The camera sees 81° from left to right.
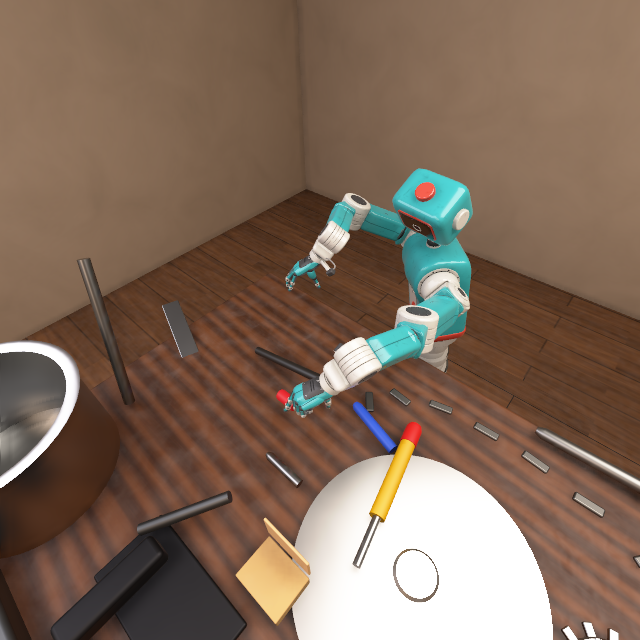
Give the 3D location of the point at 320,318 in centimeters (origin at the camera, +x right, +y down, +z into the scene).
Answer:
(0.2, -0.5, 113.2)

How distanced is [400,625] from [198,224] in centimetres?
263.6

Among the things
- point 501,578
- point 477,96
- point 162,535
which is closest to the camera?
point 501,578

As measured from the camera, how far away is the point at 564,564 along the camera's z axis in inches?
26.52

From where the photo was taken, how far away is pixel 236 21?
7.399 feet

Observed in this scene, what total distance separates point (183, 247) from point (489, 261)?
2.189 metres

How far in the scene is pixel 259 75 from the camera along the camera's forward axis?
2539mm

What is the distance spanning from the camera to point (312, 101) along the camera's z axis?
285.4 centimetres

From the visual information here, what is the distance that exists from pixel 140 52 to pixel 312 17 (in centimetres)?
120.9

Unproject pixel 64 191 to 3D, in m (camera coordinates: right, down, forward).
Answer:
(-1.364, -0.686, 1.983)

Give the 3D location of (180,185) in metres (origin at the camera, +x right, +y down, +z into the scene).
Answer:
(-0.928, -0.895, 2.471)

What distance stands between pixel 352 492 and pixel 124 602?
0.434 metres

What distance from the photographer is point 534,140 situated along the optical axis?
2027 millimetres

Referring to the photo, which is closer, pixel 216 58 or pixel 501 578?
pixel 501 578

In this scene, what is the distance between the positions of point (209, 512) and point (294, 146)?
2962 millimetres

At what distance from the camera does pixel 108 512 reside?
752 mm

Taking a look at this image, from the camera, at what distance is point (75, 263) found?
7.200 ft

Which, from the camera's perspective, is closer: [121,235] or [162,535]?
[162,535]

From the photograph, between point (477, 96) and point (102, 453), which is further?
point (477, 96)

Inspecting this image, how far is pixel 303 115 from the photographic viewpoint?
2.986 metres

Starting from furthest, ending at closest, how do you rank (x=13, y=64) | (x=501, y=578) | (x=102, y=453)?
1. (x=13, y=64)
2. (x=102, y=453)
3. (x=501, y=578)

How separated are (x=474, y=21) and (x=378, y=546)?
2.413 m

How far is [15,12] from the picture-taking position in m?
1.552
